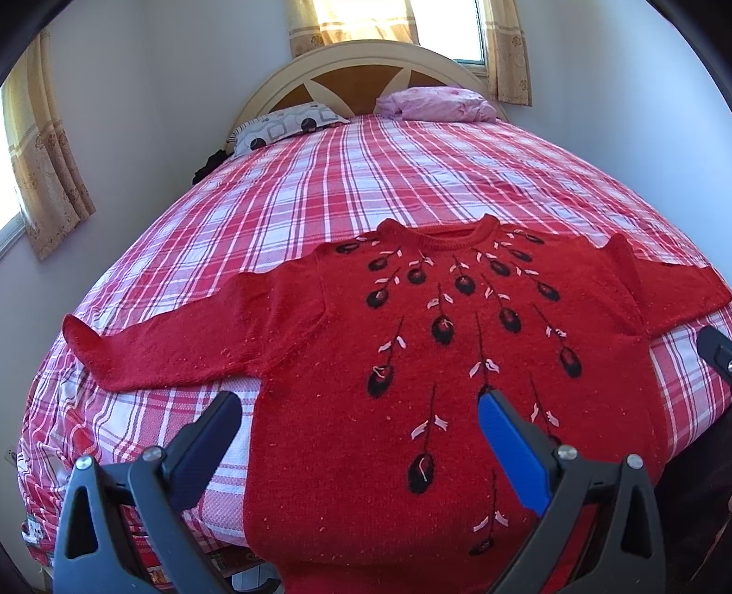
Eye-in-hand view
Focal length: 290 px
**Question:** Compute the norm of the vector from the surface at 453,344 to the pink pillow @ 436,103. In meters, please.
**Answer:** 1.404

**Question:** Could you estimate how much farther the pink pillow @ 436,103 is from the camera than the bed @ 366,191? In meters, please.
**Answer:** 0.634

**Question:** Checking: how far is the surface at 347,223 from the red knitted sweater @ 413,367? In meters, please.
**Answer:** 0.284

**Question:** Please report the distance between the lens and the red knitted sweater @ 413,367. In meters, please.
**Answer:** 0.226

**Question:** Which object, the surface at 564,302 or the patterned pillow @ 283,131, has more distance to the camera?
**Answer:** patterned pillow @ 283,131

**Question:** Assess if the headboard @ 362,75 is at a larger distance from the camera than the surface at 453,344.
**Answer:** Yes.

